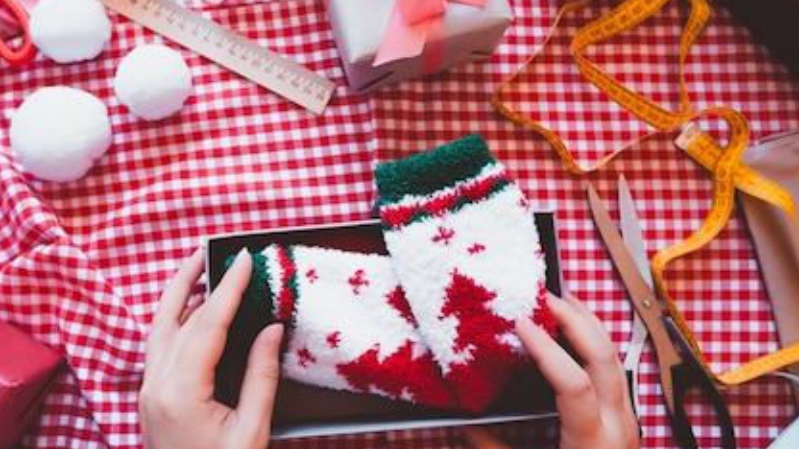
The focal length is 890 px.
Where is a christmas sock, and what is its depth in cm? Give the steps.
Pixel: (465, 261)
Endpoints: (436, 148), (496, 396)
Size in pixels = sqrt((496 - 436)^2 + (396 - 148)^2) = 255 px
Actual size: about 13.6 cm
Distance from the camera = focal length * actual size / size in pixels = 890 * 13.6 / 255 = 47.5 cm
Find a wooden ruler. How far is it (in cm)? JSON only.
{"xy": [189, 27], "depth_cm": 58.3}
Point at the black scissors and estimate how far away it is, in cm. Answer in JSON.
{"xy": [669, 346], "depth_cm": 55.2}
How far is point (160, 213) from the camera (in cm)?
56.5
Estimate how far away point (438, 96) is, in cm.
58.3
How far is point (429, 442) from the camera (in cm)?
55.0
